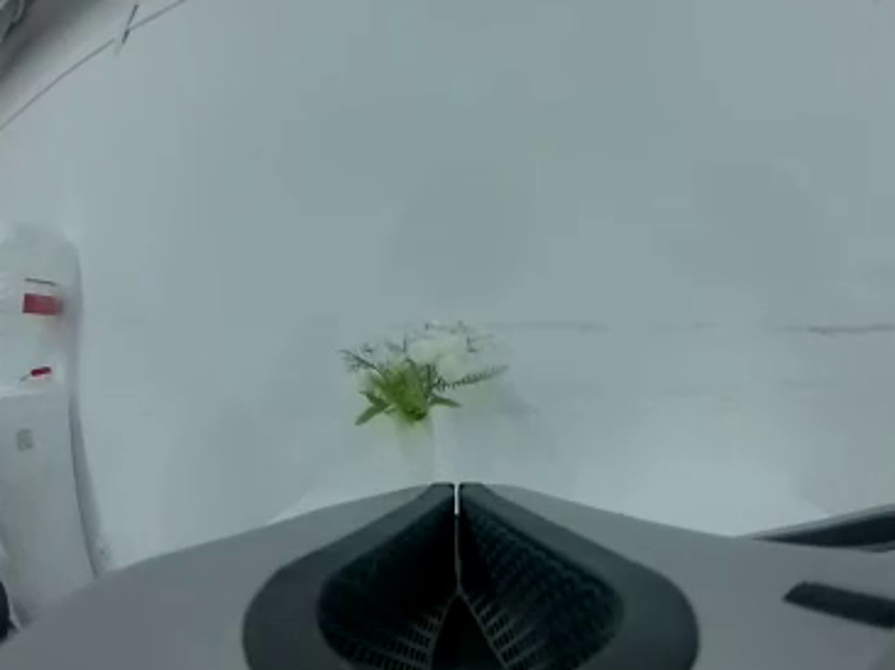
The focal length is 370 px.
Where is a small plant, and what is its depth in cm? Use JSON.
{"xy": [404, 377], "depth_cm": 45.1}
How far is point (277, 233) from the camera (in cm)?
67.5
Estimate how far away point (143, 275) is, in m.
0.742
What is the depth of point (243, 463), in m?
0.656
